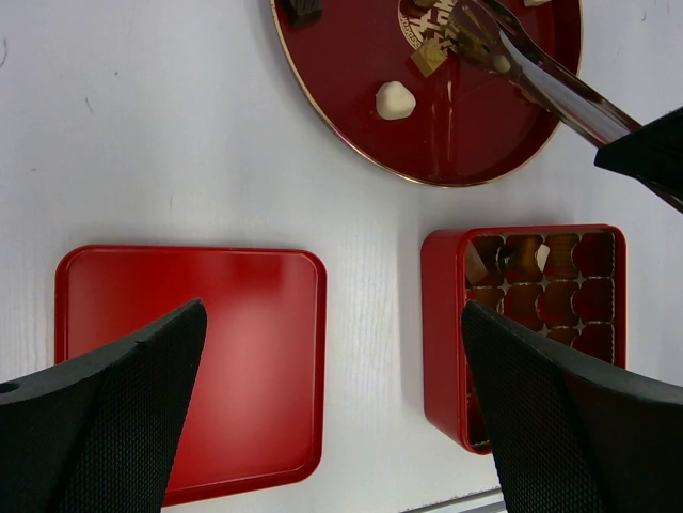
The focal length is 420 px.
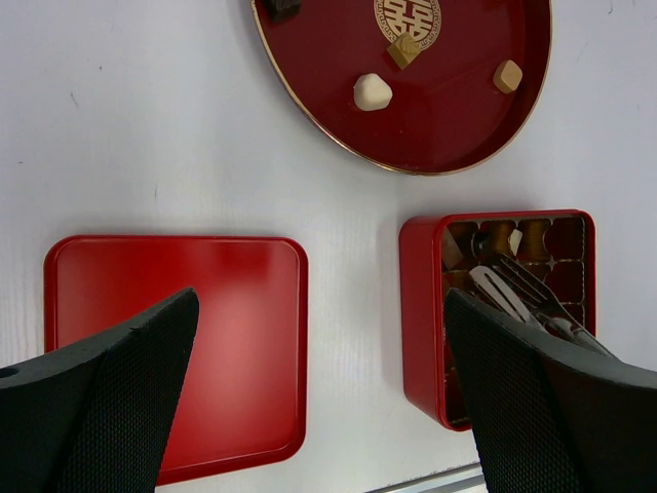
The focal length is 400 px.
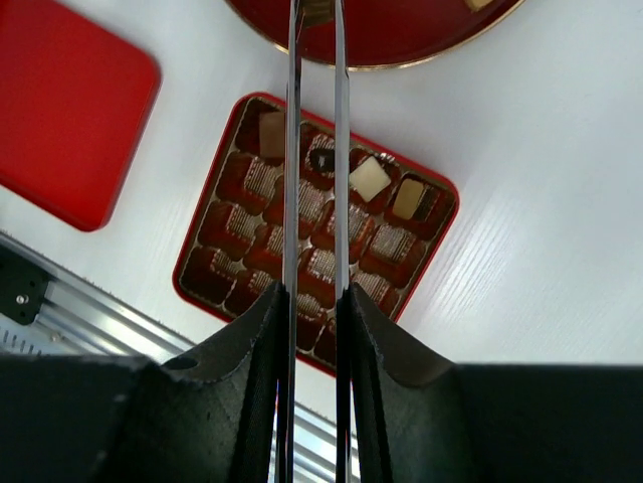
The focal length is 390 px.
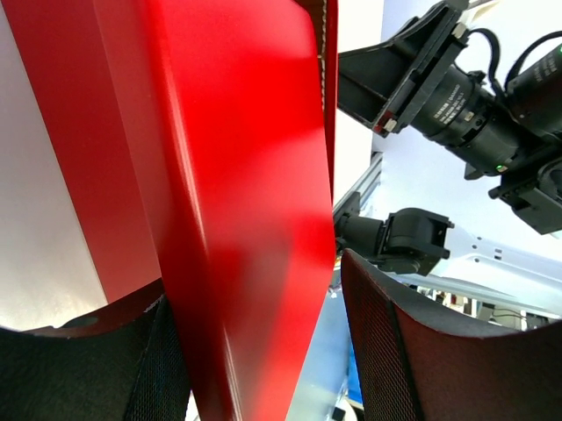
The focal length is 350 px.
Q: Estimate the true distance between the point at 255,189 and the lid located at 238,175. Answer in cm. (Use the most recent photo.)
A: Somewhere around 1.3 cm.
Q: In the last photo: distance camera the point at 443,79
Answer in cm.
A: The point at 443,79 sits about 26.4 cm away.
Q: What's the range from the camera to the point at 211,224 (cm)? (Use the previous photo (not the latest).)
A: Roughly 33.4 cm.
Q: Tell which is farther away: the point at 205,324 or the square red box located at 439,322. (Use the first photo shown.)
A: The square red box located at 439,322 is deeper.
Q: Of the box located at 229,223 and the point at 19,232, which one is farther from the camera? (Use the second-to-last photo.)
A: I'd go with the point at 19,232.
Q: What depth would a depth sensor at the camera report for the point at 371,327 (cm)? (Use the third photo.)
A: Maybe 9.7 cm.
